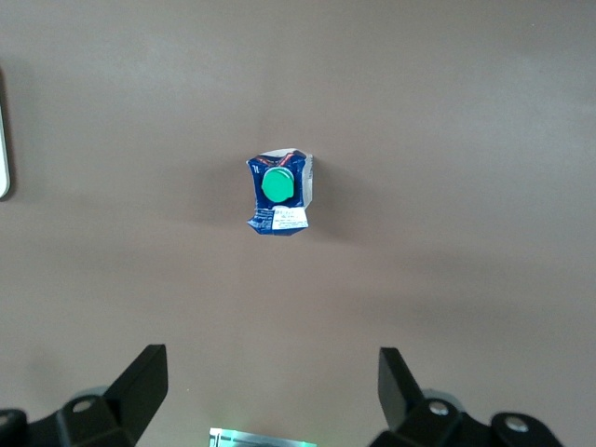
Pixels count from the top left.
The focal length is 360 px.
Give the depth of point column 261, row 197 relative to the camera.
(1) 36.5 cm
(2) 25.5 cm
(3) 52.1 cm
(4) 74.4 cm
1
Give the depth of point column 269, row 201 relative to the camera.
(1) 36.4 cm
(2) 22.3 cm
1
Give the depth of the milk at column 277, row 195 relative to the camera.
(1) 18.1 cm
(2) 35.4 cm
2
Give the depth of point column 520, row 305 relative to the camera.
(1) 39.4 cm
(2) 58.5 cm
2
